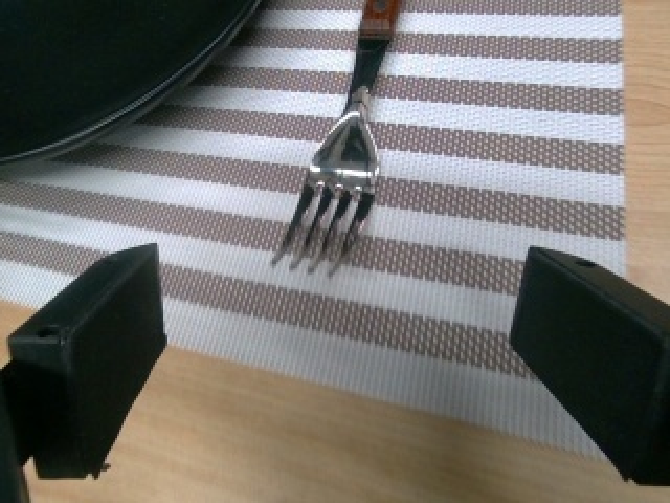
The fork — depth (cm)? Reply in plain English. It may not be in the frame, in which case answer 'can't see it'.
Approximately 15.6 centimeters.
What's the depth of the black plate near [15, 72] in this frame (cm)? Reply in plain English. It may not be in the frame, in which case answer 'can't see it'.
Roughly 19.2 centimeters.
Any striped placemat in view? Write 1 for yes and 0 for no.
1
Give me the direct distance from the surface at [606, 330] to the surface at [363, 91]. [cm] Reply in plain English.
~12.2 centimeters
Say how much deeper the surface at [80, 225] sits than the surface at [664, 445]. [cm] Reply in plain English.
About 9.4 centimeters.
